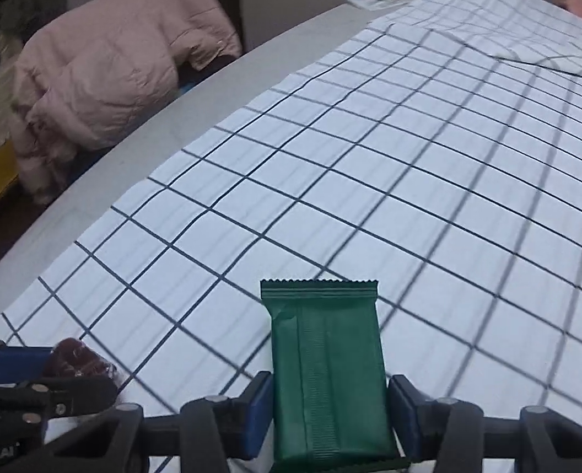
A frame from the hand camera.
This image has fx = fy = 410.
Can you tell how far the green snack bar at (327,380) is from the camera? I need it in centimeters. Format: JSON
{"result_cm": 13.7}
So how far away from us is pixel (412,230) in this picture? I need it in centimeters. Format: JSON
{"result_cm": 25.3}
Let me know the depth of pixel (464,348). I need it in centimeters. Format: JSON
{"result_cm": 19.6}
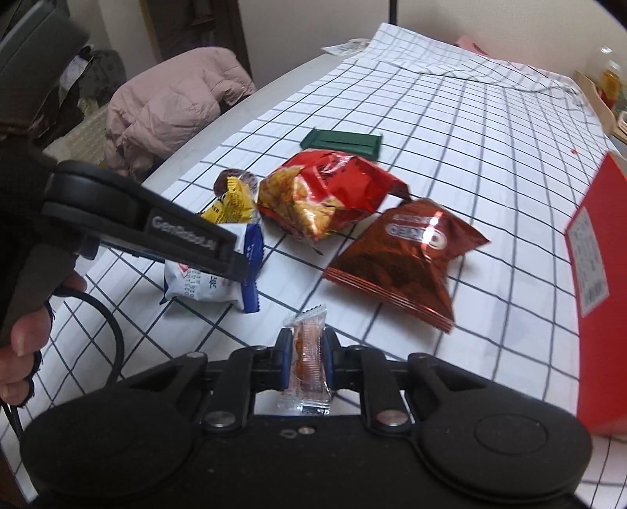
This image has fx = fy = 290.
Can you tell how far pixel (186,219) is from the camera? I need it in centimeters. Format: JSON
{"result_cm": 10.4}
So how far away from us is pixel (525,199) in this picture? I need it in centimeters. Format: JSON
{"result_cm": 25.1}
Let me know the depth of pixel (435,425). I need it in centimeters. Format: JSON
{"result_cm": 5.1}
